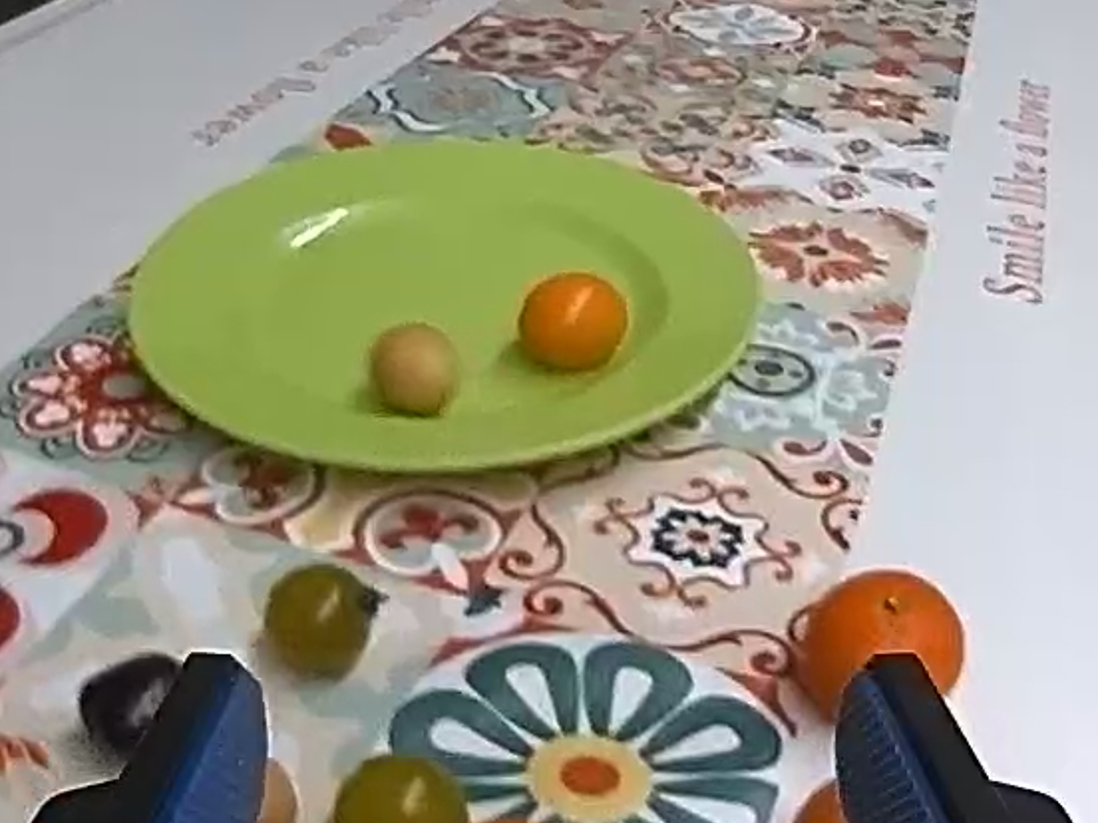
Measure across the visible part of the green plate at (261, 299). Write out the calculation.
Real size ≈ 21.2 cm
Opposite edges: (130, 306), (756, 306)
Size in pixels = 756 - 130 = 626 px
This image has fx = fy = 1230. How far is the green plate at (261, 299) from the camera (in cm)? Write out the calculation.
Depth = focal length × real size / size in pixels = 1230 × 21.2 / 626 = 41.7 cm
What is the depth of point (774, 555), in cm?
33.4
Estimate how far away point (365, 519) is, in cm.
34.4
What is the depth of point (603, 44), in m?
0.68
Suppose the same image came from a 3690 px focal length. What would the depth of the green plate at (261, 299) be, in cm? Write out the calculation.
Depth = focal length × real size / size in pixels = 3690 × 21.2 / 626 = 125.0 cm
